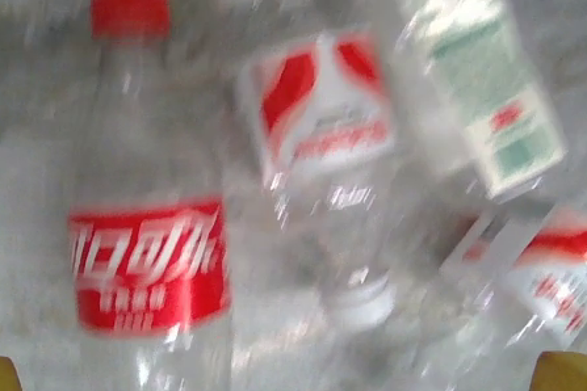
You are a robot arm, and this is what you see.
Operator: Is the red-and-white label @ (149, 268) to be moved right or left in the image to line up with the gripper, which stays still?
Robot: right
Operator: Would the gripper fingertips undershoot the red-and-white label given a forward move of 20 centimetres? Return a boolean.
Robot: false
